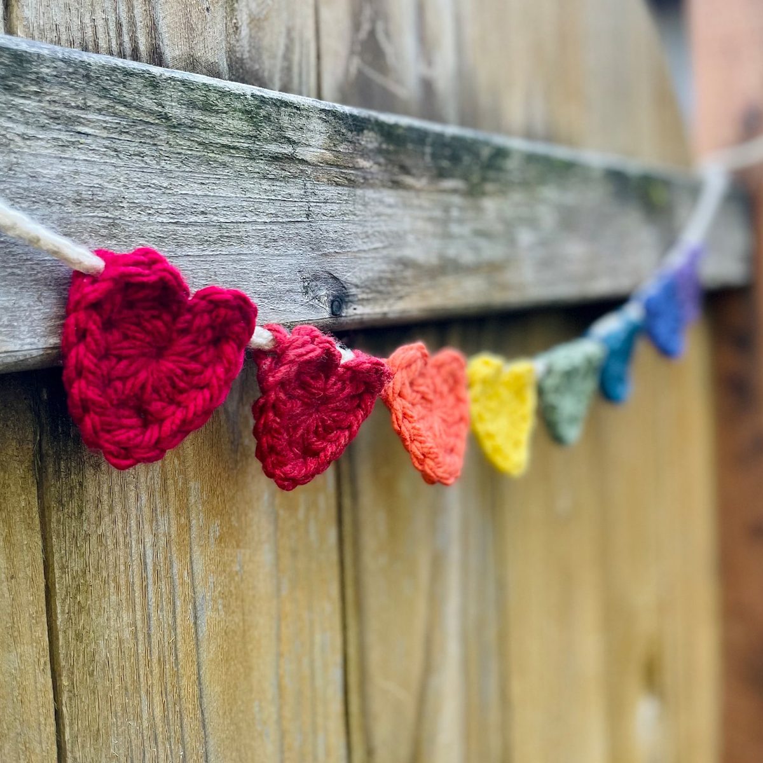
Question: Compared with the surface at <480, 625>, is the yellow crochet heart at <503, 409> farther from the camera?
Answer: no

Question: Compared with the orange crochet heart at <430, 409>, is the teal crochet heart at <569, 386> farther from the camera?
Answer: yes

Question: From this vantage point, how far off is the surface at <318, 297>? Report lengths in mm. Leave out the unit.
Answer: 422

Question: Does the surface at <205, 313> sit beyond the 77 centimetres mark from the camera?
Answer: no

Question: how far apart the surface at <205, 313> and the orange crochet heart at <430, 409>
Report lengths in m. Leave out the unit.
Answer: 0.111

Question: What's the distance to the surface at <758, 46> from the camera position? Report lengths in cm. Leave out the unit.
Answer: 72.1

